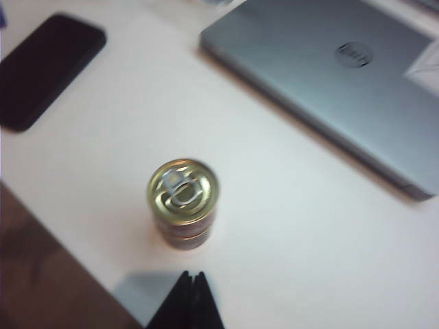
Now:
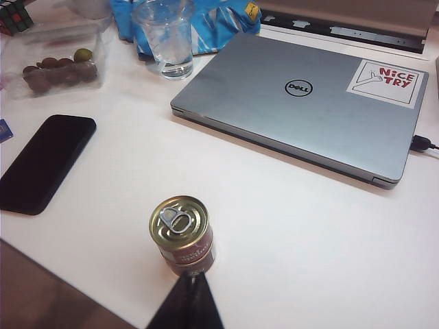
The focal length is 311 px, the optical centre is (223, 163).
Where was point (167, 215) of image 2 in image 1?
[171, 179]
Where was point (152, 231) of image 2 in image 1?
[150, 194]
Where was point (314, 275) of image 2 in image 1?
[314, 278]
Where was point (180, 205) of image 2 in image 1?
[188, 170]
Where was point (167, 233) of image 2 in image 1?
[167, 201]
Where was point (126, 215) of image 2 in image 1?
[123, 157]
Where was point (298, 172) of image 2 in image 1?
[325, 156]
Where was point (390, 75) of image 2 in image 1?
out of view
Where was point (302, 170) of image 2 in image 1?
[331, 155]
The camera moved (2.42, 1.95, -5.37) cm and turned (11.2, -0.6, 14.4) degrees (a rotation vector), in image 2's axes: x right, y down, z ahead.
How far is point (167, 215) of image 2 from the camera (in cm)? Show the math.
In image 1: (171, 179)
Lens distortion: small
Without the rotation = (171, 179) rotated by (-11.2, 0.6, -14.4) degrees = (186, 253)
Parallax in y = 253 - 215 = 38 px
Pixels from centre = 253 - 163 = 90 px
Depth = (focal length · move down - pixels from centre · move ahead) / parallax = (311 · 1.95 - 90 · (-5.37)) / 38 = (606.45 - (-483.3)) / 38 = 1089.75 / 38 = 28.7 cm
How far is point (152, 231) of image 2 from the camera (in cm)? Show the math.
In image 1: (150, 194)
Lens distortion: small
Without the rotation = (150, 194) rotated by (-11.2, 0.6, -14.4) degrees = (168, 275)
Parallax in y = 275 - 231 = 44 px
Pixels from centre = 275 - 163 = 112 px
Depth = (focal length · move down - pixels from centre · move ahead) / parallax = (311 · 1.95 - 112 · (-5.37)) / 44 = (606.45 - (-601.44)) / 44 = 1207.89 / 44 = 27.5 cm
